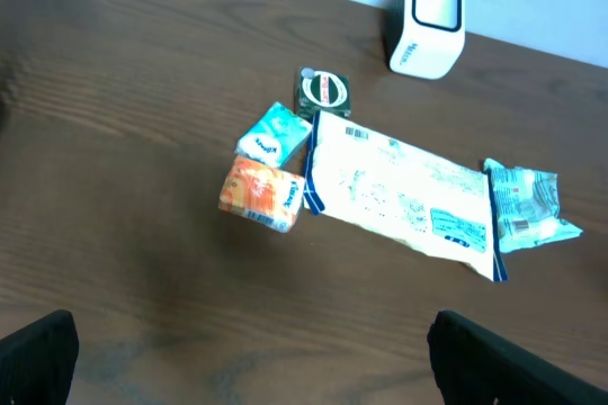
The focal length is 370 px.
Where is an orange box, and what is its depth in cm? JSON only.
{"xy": [261, 195], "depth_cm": 34.5}
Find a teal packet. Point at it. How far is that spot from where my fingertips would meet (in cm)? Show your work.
Where the fingertips would meet: at (247, 332), depth ≈ 9.5 cm
Teal packet: at (273, 135), depth ≈ 37.5 cm
Ahead = object depth − fingertip depth = 37.5 − 9.5 = 28.0 cm
Right of the fingertips ≈ 2.4 cm
Down from the fingertips ≈ -10.3 cm
Total distance = √(ahead² + right² + down²) = √(28.0² + 2.4² + (-10.3)²) = 29.9 cm
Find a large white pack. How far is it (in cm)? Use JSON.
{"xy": [405, 196], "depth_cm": 36.3}
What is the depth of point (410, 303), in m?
0.35
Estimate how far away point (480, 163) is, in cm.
46.0
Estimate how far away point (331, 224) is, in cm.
37.8
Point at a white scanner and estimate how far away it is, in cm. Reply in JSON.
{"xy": [428, 35], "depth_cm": 46.2}
